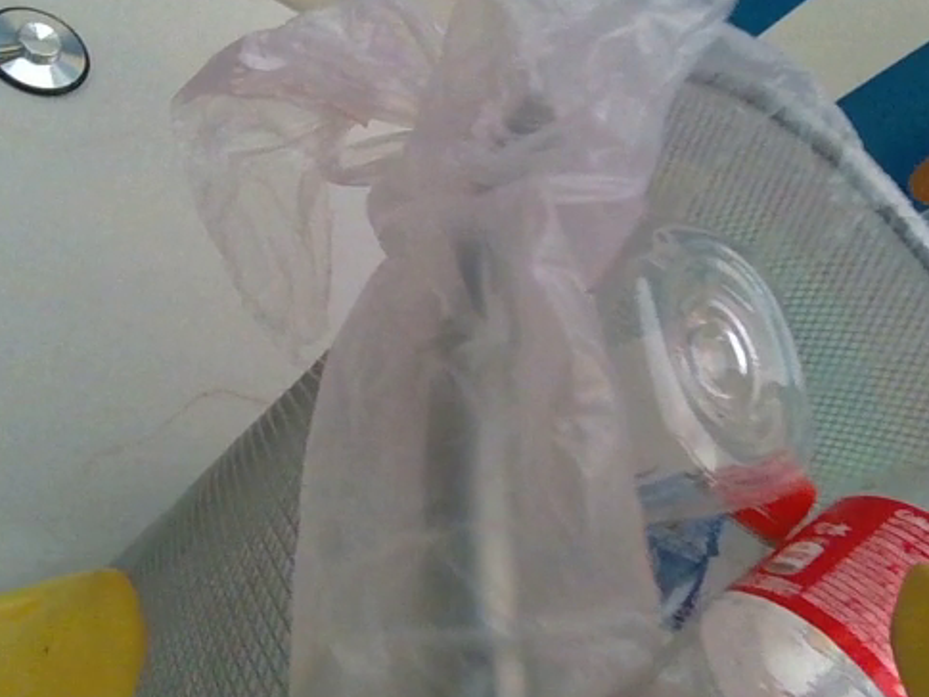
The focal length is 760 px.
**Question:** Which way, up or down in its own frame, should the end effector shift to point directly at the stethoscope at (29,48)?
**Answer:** Shift up.

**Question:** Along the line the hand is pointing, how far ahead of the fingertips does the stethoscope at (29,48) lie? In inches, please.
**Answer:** Estimated 12.1in.

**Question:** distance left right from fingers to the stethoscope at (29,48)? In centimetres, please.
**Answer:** Best guess: 22.8cm to the left.

